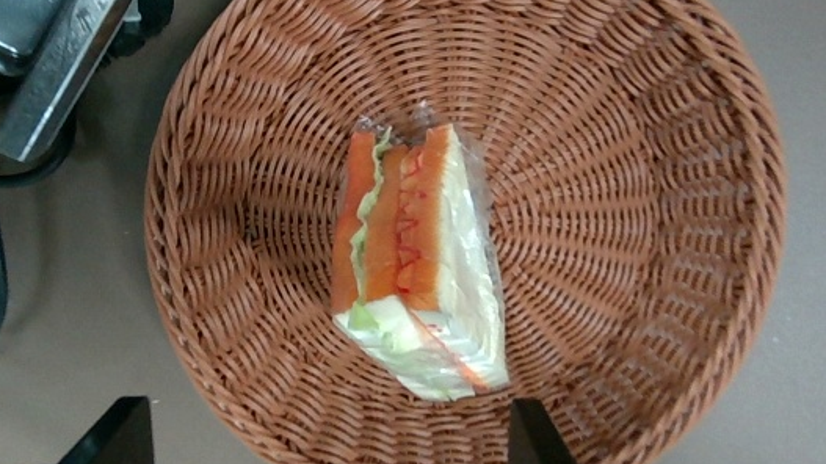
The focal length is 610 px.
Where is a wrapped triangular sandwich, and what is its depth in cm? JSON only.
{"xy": [416, 262], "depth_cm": 21.5}
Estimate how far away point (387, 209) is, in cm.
24.7
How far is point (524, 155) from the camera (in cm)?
30.6
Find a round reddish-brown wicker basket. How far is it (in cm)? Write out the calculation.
Position in the image: (659, 113)
Endpoints: (164, 318), (765, 95)
Size in pixels = √((765 - 164)² + (318 - 95)²) = 641 px
True size ≈ 28.9 cm
Distance = focal length · true size / size in pixels = 610 · 28.9 / 641 = 27.5 cm
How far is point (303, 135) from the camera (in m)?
0.308
